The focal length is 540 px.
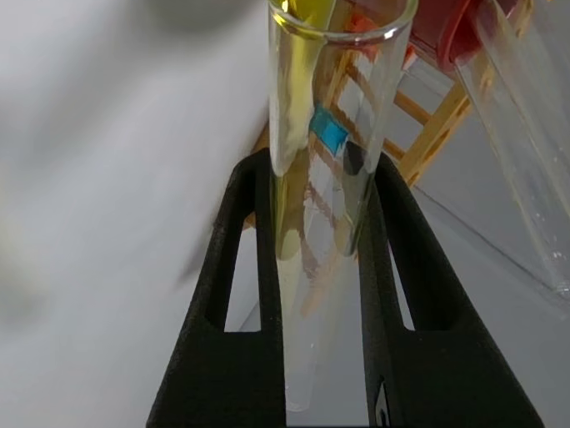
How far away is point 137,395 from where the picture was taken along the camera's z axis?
1.710 ft

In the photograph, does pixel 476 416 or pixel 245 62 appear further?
pixel 245 62

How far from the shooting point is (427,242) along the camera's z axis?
11.2 centimetres

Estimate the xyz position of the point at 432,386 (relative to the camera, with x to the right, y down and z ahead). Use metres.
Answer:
(0.022, 0.026, 0.085)

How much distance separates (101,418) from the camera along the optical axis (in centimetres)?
47.0

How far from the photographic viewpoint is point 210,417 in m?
0.082

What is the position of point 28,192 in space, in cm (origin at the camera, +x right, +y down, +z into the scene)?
(-9.3, -0.8, 19.4)

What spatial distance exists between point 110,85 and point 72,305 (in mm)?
141

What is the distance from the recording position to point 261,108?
30.6cm

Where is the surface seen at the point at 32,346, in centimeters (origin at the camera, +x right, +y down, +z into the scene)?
(-12.9, 6.8, 27.5)

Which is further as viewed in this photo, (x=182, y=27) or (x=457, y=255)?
(x=457, y=255)

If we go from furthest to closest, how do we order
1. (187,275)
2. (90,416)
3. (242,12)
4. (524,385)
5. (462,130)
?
(524,385) > (462,130) > (90,416) > (187,275) > (242,12)

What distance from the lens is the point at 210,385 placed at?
8.6cm

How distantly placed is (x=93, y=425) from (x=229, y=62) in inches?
14.24

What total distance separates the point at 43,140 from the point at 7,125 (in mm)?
18

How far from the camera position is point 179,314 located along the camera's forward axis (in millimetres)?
453

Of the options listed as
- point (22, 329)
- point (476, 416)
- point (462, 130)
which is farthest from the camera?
point (462, 130)

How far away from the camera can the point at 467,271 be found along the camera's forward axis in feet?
1.675

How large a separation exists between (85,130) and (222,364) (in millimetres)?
135

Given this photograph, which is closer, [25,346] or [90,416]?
[25,346]

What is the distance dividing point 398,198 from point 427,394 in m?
0.051

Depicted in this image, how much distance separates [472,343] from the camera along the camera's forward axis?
9.3cm

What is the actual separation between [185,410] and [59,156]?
0.458 feet
